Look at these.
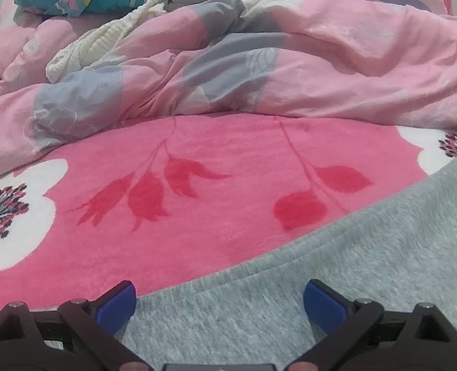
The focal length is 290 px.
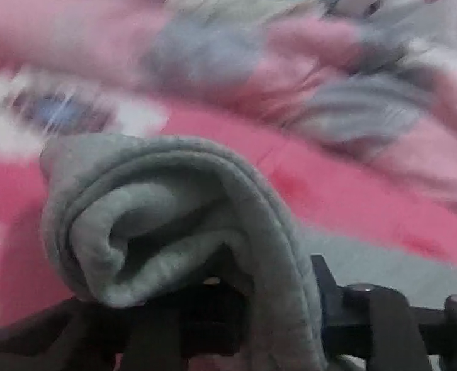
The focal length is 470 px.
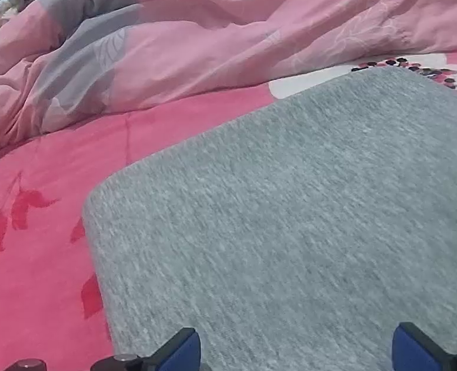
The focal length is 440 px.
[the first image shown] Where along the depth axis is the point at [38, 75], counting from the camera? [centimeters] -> 44.1 centimetres from the camera.
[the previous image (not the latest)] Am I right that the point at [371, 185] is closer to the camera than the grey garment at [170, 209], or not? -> no
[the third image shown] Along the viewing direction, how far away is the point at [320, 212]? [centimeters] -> Looks like 19.7 centimetres.
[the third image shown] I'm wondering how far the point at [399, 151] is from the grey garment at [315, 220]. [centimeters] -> Approximately 5.9 centimetres.
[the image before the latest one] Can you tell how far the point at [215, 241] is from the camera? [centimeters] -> 9.2 centimetres from the camera.
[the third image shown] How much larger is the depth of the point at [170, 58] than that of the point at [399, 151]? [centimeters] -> About 27.5 centimetres.
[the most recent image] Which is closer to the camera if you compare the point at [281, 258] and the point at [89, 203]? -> The point at [281, 258] is closer.
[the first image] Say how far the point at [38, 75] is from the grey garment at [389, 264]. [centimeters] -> Close to 61.1 centimetres.
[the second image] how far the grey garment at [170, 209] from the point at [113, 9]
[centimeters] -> Estimated: 54.4 centimetres.
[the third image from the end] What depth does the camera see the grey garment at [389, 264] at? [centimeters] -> Maybe 14.5 centimetres.
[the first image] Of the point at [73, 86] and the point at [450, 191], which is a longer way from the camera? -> I'd go with the point at [73, 86].
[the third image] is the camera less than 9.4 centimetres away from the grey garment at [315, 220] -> no
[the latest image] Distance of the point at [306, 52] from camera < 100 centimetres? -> yes
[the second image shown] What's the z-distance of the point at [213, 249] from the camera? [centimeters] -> Estimated at 9.3 centimetres.
